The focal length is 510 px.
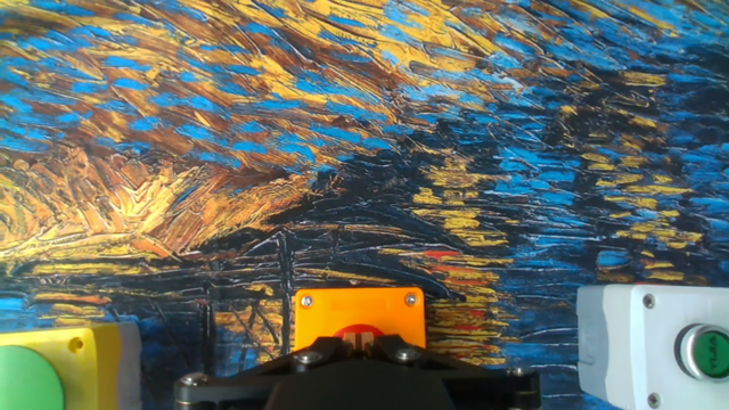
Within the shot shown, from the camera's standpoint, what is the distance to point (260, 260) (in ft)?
1.146

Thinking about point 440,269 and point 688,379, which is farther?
point 440,269

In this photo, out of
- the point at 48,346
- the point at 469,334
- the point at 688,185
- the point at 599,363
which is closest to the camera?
the point at 48,346

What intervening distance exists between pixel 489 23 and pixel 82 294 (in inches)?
13.50

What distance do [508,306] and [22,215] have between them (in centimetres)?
33.5

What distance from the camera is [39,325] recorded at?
0.337 metres

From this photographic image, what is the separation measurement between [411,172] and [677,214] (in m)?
0.190

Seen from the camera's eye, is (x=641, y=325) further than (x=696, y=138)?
No

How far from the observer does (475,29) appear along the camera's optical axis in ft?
1.262

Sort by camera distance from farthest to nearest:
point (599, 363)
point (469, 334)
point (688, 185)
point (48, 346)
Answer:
point (688, 185), point (469, 334), point (599, 363), point (48, 346)

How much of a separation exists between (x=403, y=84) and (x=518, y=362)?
0.684ft

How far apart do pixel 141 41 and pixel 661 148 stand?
383 mm

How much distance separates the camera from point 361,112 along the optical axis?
370 mm

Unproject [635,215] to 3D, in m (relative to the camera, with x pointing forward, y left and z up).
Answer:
(0.364, -0.188, -0.011)

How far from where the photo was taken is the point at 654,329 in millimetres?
280

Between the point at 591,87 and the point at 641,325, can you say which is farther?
the point at 591,87

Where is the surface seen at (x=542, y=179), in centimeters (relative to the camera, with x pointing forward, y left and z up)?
(36.6, -12.4, 1.5)

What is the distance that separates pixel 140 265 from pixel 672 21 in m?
0.426

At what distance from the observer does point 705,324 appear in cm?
27.8

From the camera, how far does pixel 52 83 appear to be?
365 millimetres

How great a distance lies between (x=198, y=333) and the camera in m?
0.340

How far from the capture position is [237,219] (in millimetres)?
354

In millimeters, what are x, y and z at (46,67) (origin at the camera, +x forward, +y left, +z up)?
(367, 229, 94)
